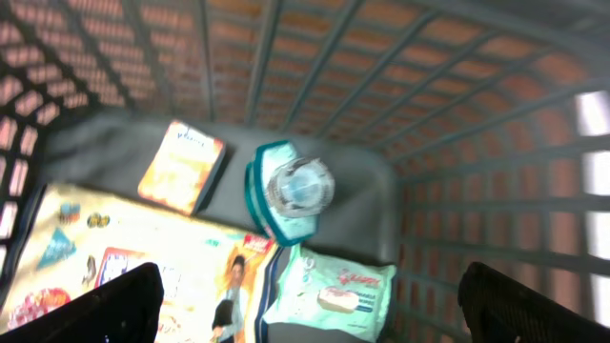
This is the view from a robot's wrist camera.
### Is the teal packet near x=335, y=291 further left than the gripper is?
no

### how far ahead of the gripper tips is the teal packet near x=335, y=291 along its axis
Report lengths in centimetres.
14.9 centimetres

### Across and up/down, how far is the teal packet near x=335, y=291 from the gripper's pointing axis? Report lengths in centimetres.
right: 2.9 centimetres, then down: 16.5 centimetres

